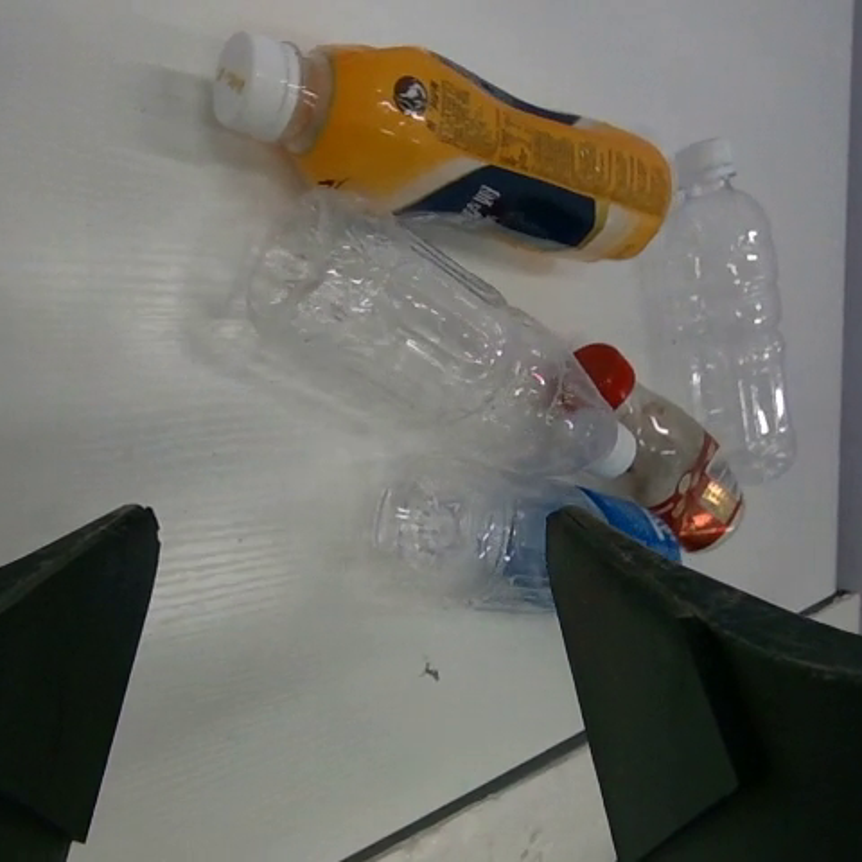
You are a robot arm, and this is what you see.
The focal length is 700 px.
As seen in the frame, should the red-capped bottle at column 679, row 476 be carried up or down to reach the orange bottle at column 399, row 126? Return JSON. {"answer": "up"}
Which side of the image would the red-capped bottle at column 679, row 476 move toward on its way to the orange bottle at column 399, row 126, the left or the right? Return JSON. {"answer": "left"}
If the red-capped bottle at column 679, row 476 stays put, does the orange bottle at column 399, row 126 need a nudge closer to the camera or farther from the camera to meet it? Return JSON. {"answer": "farther"}
